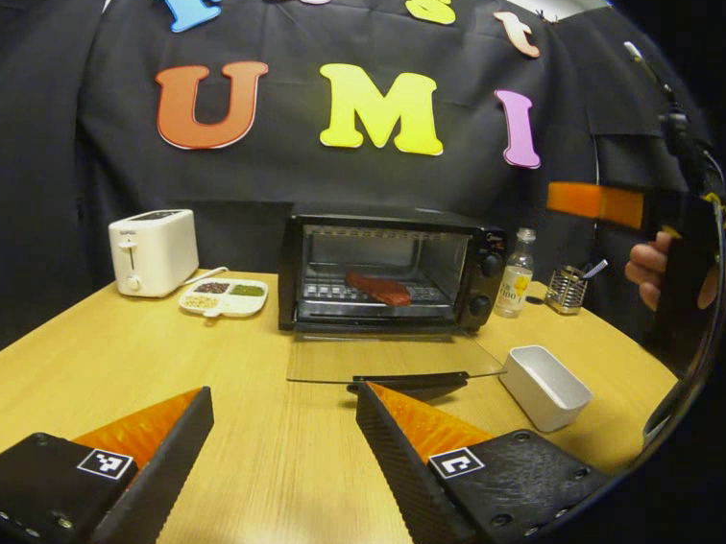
Of pixel (451, 258) and pixel (340, 425), the camera is farther from pixel (451, 258).
Of pixel (460, 366) and pixel (283, 380), the camera is farther from pixel (460, 366).
Of pixel (448, 205) and pixel (339, 247), the camera is farther from pixel (448, 205).
The camera depth at pixel (120, 201) is 0.59 m.
The Euclidean distance from pixel (120, 201) to pixel (339, 247) measures 0.59 m.
